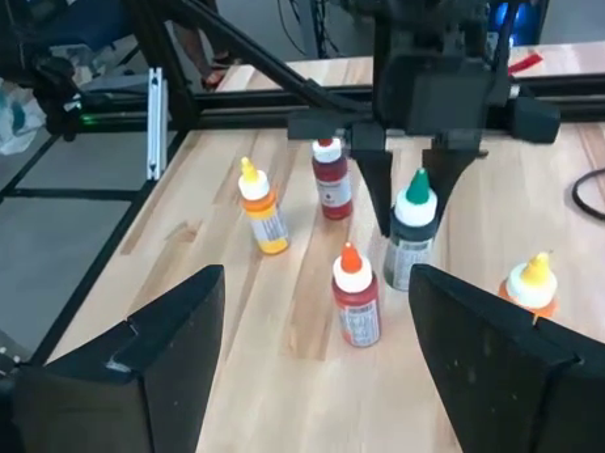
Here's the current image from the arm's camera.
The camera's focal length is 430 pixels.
Query: If you ran a tape measure from the lens to each object, which of the red bottle at column 330, row 165 or the orange bottle at column 528, row 287 would give the larger reading?
Result: The red bottle.
Query: If the red bottle at column 330, row 165 and the orange bottle at column 528, row 287 swapped places, would the red bottle at column 330, row 165 end up farther right in the picture?
Result: Yes.
Query: From the camera's view, is the claim 'the orange bottle at column 528, row 287 is not left of the red bottle at column 330, row 165' mistaken?
Result: No.
Query: Once the picture is rotated 180 degrees, which would have the larger top-origin y pixel value, the orange bottle at column 528, row 287 or the red bottle at column 330, row 165?
Result: The red bottle.
